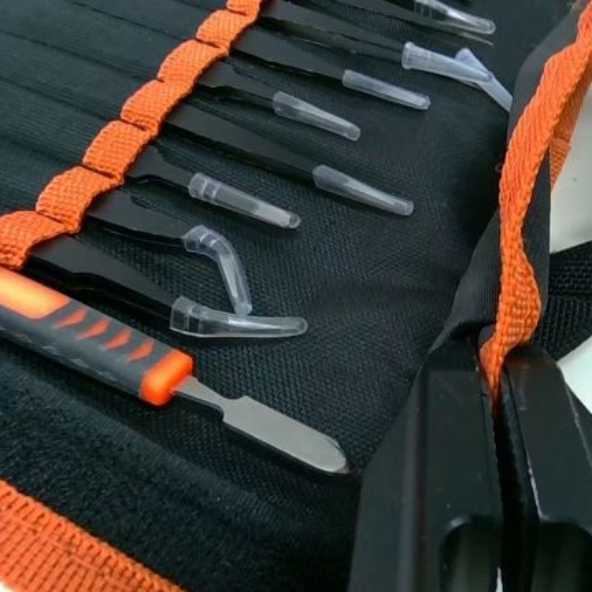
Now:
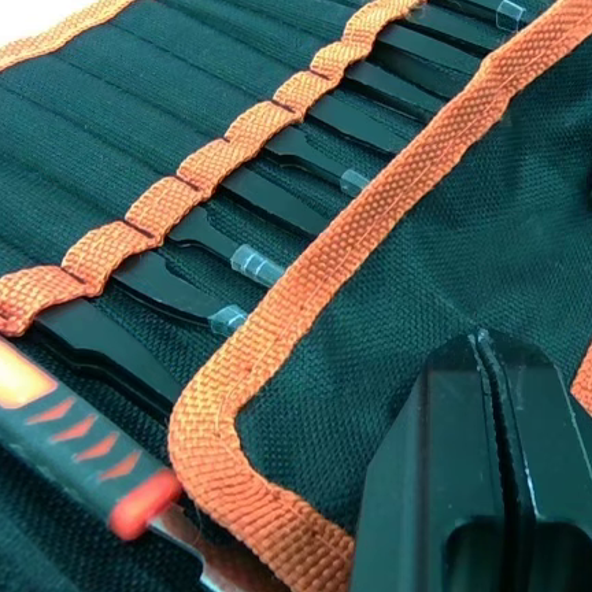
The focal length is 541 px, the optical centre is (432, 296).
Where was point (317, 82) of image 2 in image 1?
[236, 19]
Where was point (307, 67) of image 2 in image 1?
[224, 7]
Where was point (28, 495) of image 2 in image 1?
[76, 383]
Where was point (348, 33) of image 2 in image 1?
out of view
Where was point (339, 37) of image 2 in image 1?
out of view
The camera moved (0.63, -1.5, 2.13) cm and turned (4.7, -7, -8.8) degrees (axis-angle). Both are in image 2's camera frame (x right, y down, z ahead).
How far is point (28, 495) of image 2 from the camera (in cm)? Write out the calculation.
In image 1: (76, 383)
Lens distortion: too large to triangulate
Estimated depth ≈ 7.8 cm
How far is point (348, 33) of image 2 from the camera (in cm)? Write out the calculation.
In image 1: out of view, so can't triangulate
Estimated depth ≈ 14.2 cm
